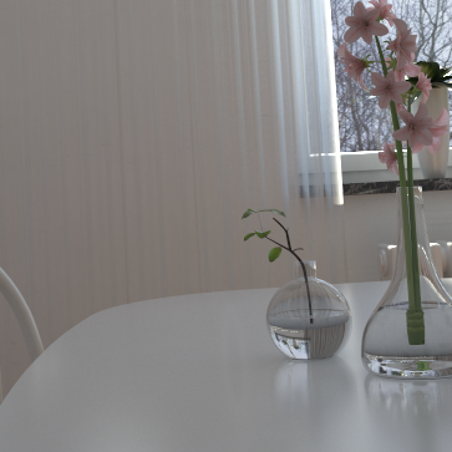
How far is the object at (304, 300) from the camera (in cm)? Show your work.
Opposite edges: (278, 209), (318, 358)
True size ~ 15.7 cm
Size in the image = sqrt((318 - 278)**2 + (358 - 209)**2) = 154 px
Focal length ~ 1100 px
Distance from the camera = focal length * true size / size in the image = 1100 * 15.7 / 154 = 112.1 cm
